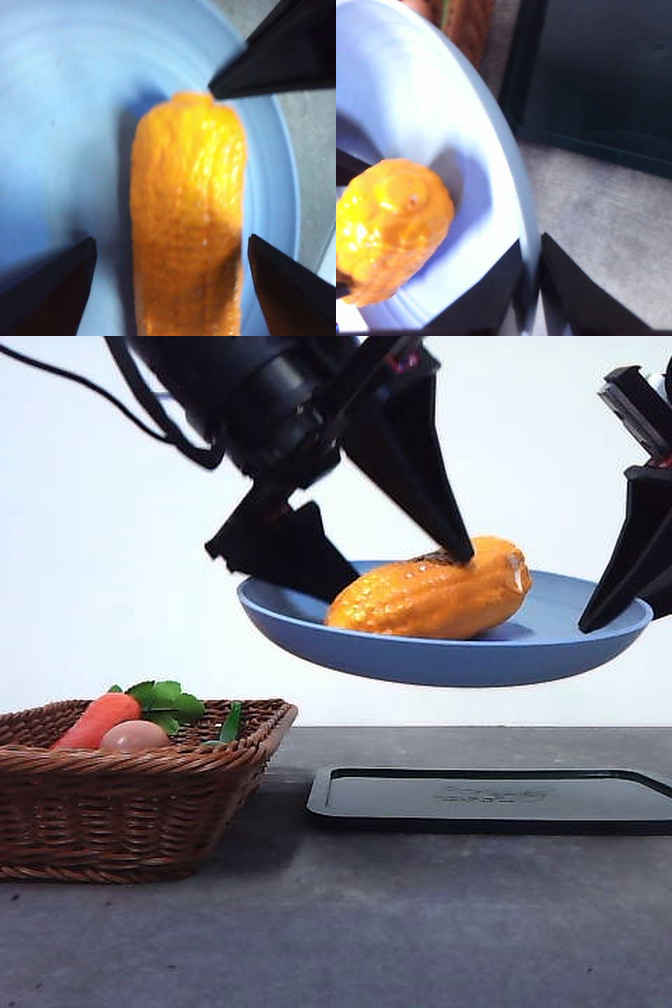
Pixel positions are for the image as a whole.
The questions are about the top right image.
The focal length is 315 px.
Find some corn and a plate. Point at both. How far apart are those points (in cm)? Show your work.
Corn: at (388, 224), depth: about 12.0 cm
Plate: at (395, 91), depth: about 15.5 cm
Difference across the image: about 6.0 cm
Depth difference = 15.5 - 12.0 = 3.5 cm
Total distance = sqrt(difference across the image^2 + depth difference^2) = sqrt(6.0^2 + 3.5^2) = 6.9 cm
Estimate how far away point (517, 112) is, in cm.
28.5
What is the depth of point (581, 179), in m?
0.244
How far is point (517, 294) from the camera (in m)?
0.087
